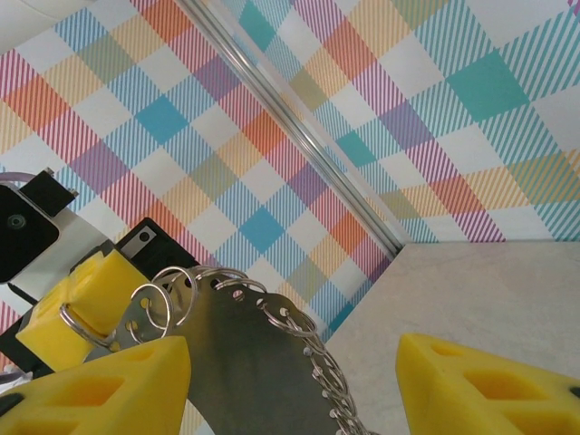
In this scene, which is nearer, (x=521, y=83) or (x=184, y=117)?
(x=521, y=83)

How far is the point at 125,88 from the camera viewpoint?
2.613 ft

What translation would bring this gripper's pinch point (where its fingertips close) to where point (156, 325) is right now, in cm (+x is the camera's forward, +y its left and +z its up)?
(4.4, 5.2, -0.6)

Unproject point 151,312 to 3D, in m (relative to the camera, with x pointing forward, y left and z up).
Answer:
(0.138, 0.052, -0.036)

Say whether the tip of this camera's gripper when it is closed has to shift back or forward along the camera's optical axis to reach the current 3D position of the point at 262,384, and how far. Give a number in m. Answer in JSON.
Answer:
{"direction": "forward", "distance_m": 0.052}

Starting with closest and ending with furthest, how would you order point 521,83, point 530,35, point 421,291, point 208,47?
1. point 530,35
2. point 521,83
3. point 421,291
4. point 208,47

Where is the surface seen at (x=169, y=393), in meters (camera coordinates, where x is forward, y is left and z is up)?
(0.081, 0.027, -0.040)

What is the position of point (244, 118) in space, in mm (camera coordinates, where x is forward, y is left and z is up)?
(892, 104, 252)

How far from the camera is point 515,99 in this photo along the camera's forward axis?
0.50m

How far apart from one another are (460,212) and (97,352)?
2.450 ft

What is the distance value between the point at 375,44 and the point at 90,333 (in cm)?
61.4

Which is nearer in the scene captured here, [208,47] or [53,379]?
[53,379]

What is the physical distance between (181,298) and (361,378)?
62.3cm

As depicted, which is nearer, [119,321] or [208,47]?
[119,321]

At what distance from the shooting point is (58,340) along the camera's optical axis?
132mm

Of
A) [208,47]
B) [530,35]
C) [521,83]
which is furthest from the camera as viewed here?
[208,47]

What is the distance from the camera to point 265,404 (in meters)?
0.14

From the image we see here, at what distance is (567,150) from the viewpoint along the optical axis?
1.622ft

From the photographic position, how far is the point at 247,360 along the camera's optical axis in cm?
14.4

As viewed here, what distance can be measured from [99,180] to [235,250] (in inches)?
13.21

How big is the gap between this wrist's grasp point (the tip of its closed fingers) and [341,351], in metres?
0.75

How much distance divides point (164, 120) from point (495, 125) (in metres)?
0.67

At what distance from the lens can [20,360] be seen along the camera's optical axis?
182 mm

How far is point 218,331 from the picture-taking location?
142 millimetres

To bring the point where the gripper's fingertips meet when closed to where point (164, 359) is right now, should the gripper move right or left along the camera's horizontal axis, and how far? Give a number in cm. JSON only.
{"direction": "left", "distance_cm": 2.8}

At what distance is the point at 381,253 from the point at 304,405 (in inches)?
35.62

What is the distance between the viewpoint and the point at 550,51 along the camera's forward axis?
0.43 m
